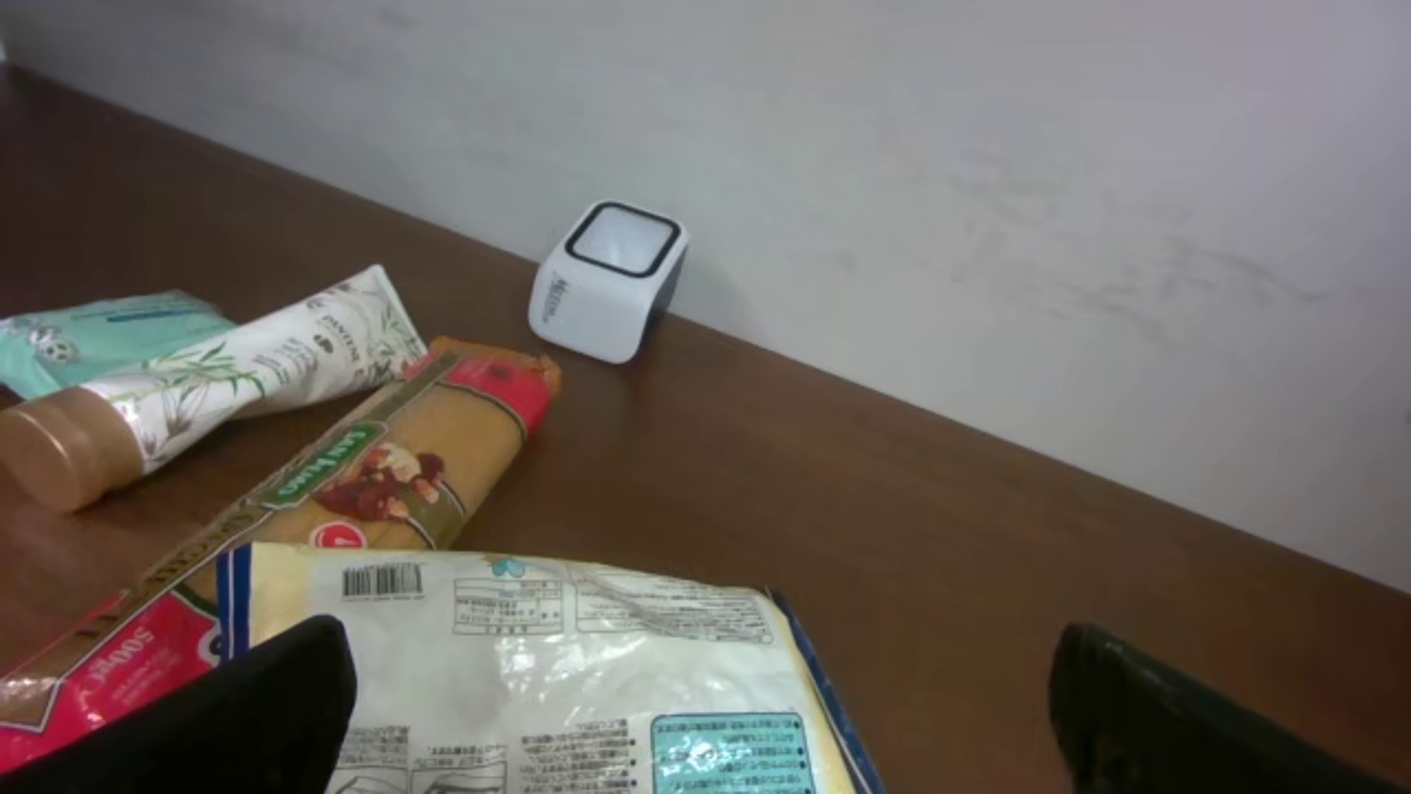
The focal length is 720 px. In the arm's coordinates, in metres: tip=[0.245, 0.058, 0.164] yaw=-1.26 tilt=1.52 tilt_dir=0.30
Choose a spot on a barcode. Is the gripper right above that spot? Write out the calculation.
Barcode: pixel (382, 581)
Going straight down, the gripper lands: below the image
Gap right in the image ≈ -0.084 m
Gap up in the image ≈ 0.121 m
Image right, in the arm's axes = (cos(yaw), sin(yaw)) = (cos(-1.26), sin(-1.26)) = (0.306, -0.952)
Image up, in the arm's axes = (-sin(yaw), cos(yaw)) = (0.952, 0.306)
Move = gap right × image right + gap up × image up = -0.084 × (0.306, -0.952) + 0.121 × (0.952, 0.306) = (0.089, 0.117) m
New position = tip + move = (0.245, 0.058) + (0.089, 0.117) = (0.334, 0.175) m
Length of the move = √(0.089² + 0.117²) = 0.147 m
Lined up (within 0.02 m)? 0.147 ≥ 0.02, so no
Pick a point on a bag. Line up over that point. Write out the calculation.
Bag: pixel (554, 662)
Going straight down, the gripper lands: below the image
Gap right in the image ≈ -0.020 m
Gap up in the image ≈ 0.115 m
Image right, in the arm's axes = (cos(yaw), sin(yaw)) = (cos(-1.26), sin(-1.26)) = (0.306, -0.952)
Image up, in the arm's axes = (-sin(yaw), cos(yaw)) = (0.952, 0.306)
Move = gap right × image right + gap up × image up = -0.020 × (0.306, -0.952) + 0.115 × (0.952, 0.306) = (0.103, 0.054) m
New position = tip + move = (0.245, 0.058) + (0.103, 0.054) = (0.348, 0.112) m
Length of the move = √(0.103² + 0.054²) = 0.116 m
Lined up before the move (within 0.02 m)? 0.116 ≥ 0.02, so no
